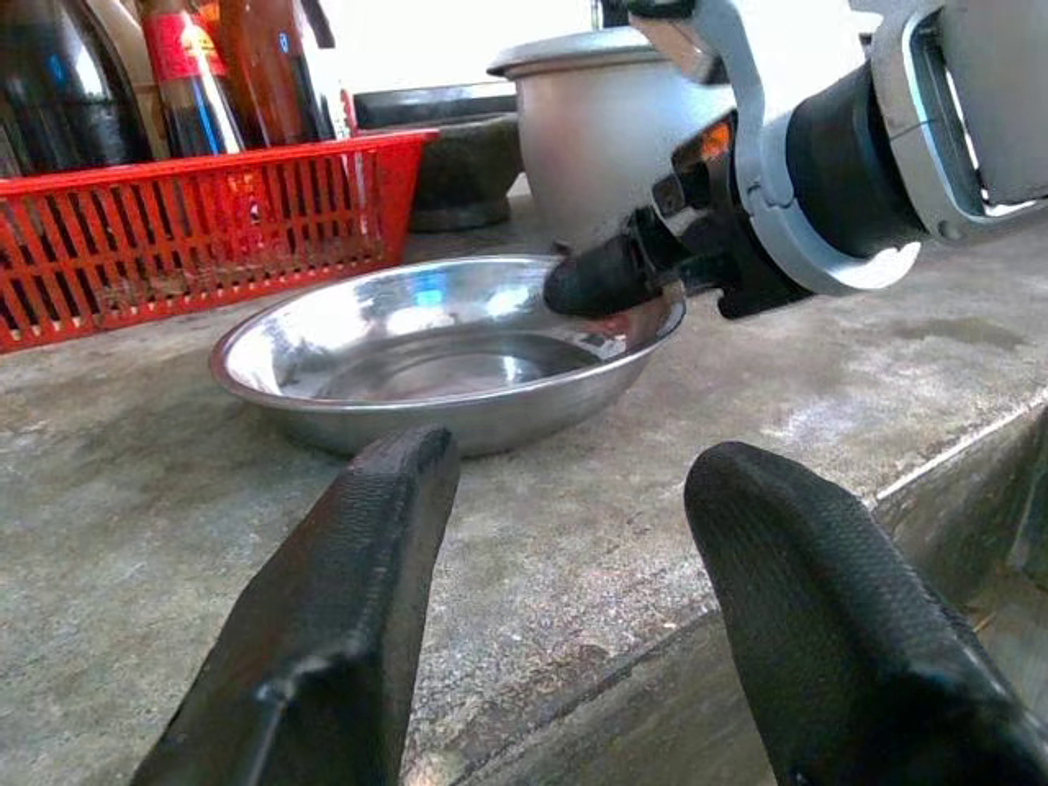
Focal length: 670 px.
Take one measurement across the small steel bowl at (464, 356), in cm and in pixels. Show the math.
True size ~ 13.6 cm
Edges: (213, 371), (658, 345)
Size in pixels = sqrt((658 - 213)**2 + (371 - 345)**2) = 446 px
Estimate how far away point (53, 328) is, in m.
0.354
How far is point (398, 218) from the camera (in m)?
0.436
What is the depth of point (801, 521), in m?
0.072
